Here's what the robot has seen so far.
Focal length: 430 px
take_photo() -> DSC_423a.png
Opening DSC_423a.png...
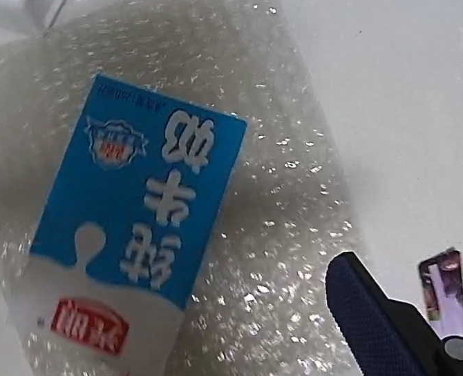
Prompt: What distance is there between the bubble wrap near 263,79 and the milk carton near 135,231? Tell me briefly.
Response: Roughly 10.9 cm.

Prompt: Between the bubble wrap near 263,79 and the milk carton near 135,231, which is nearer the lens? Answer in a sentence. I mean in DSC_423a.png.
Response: The milk carton is nearer the lens.

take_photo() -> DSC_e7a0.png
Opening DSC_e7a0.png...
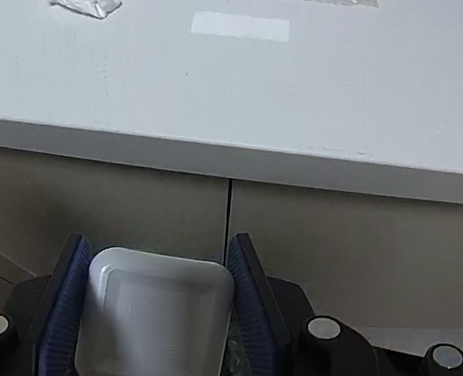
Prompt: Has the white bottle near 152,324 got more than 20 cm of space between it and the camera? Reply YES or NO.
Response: NO

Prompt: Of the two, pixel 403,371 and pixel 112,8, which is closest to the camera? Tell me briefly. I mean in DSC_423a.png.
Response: Pixel 403,371, by the look of it.

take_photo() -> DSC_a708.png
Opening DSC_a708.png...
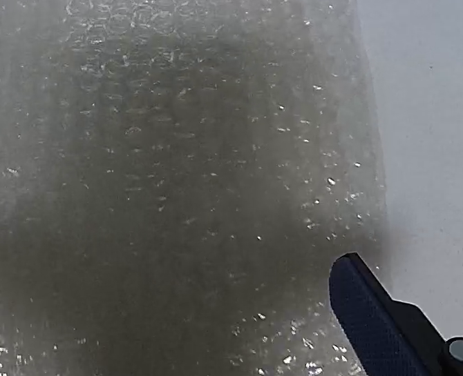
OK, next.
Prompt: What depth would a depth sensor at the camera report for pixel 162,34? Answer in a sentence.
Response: The depth is 18.6 cm.

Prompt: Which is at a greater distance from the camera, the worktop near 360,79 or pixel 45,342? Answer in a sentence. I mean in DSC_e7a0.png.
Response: That's the worktop near 360,79.

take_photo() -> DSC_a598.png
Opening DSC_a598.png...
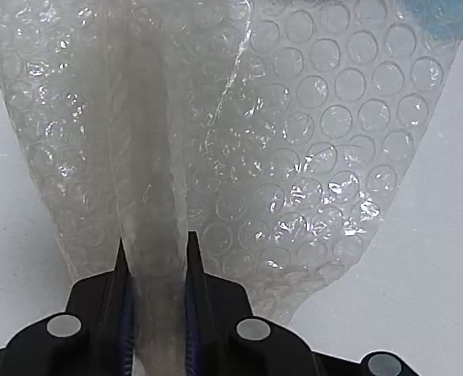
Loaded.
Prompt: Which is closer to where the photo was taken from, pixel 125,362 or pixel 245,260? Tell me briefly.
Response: Looks like pixel 125,362.

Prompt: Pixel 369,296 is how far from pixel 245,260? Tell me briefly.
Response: Roughly 14.3 cm.

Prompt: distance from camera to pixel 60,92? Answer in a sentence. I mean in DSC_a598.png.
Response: Pixel 60,92 sits about 12.6 cm away.

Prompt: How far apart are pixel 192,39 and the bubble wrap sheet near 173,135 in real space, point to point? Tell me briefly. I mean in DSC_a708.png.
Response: 4.8 cm

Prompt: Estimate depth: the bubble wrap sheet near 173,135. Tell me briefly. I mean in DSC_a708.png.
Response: About 17.6 cm from the camera.

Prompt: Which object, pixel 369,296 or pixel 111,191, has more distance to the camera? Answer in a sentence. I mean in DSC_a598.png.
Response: The farther one is pixel 369,296.

